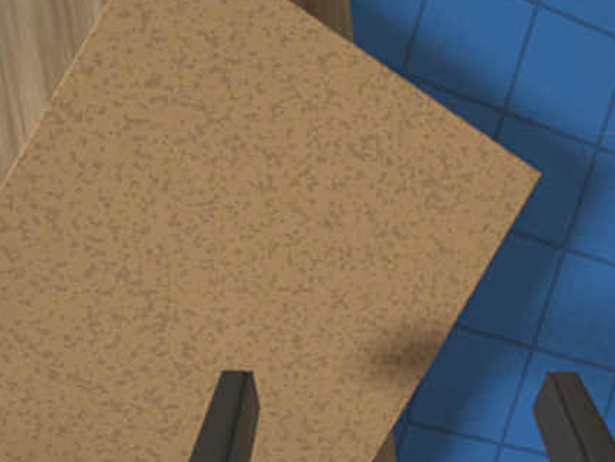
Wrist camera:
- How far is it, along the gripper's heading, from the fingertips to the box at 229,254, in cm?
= 3.3
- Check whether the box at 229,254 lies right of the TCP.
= Nope.
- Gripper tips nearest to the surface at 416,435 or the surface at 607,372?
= surface at 416,435
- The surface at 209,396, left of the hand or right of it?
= left
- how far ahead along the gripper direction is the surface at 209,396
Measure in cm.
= 1.1
